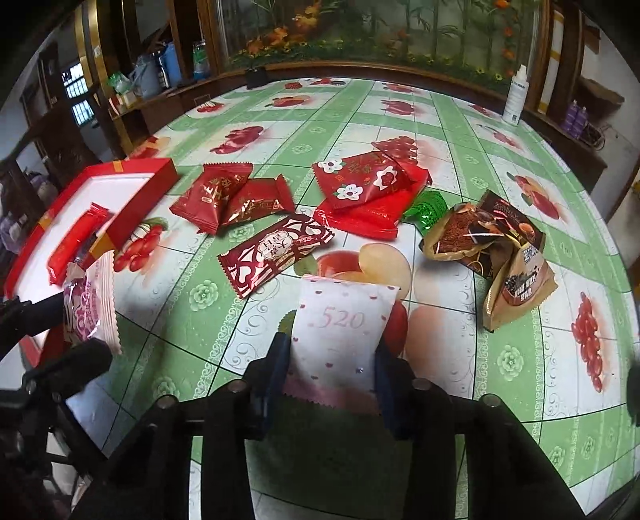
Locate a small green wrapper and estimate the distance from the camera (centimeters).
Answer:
[428,208], 16.1 centimeters

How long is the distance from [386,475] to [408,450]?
1.7cm

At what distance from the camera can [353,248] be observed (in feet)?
0.544

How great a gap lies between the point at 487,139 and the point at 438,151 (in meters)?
0.152

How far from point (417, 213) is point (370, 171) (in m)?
0.046

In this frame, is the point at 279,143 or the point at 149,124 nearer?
the point at 279,143

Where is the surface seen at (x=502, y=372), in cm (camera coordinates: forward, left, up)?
(11.2, -10.6, -5.8)

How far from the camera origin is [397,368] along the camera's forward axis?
0.089 meters

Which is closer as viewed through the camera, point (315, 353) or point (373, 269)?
point (315, 353)

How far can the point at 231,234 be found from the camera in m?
0.178

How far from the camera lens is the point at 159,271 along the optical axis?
161 millimetres

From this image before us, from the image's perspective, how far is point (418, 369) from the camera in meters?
0.119

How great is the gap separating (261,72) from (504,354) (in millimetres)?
755

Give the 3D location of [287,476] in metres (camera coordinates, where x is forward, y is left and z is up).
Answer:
(0.089, 0.019, -0.097)

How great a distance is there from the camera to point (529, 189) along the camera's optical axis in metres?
0.219

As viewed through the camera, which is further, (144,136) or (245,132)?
(144,136)

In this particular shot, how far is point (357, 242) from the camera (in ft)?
0.554

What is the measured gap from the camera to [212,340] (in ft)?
0.428
